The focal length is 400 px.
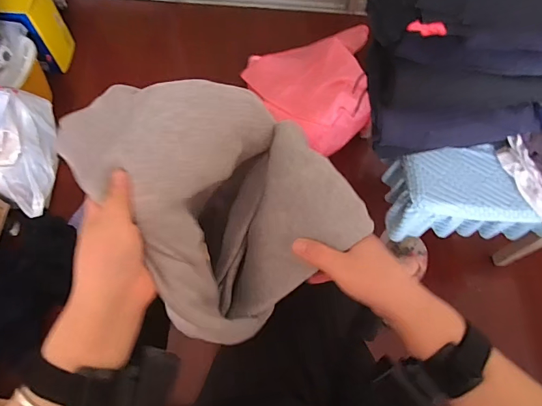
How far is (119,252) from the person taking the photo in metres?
0.307

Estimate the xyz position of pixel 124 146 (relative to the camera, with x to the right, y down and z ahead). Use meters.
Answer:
(-0.121, -0.047, 0.331)

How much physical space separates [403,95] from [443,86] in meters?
0.063

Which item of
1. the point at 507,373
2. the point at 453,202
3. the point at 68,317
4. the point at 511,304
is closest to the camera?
the point at 68,317

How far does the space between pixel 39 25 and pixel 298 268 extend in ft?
4.428

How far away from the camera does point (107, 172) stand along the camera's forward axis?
333 millimetres

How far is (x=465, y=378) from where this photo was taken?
0.314 metres

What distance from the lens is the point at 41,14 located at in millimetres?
1282

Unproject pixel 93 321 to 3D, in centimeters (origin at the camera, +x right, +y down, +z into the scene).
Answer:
(-13.1, 8.7, 29.3)

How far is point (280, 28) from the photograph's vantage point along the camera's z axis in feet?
5.260

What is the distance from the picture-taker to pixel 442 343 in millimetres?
324

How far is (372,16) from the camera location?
2.114 feet

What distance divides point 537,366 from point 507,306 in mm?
322

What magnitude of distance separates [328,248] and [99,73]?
1397 mm

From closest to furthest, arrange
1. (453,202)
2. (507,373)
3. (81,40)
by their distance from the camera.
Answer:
(507,373), (453,202), (81,40)

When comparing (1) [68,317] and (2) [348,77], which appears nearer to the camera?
(1) [68,317]

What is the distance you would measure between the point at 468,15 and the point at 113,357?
0.618m

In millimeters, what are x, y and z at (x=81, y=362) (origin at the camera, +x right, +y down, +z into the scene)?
(-136, 114, 284)

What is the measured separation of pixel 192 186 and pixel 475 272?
129.0 centimetres

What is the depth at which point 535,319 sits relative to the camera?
191.8 cm

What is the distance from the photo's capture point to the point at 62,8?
59.01 inches

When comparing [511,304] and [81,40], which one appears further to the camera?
[511,304]
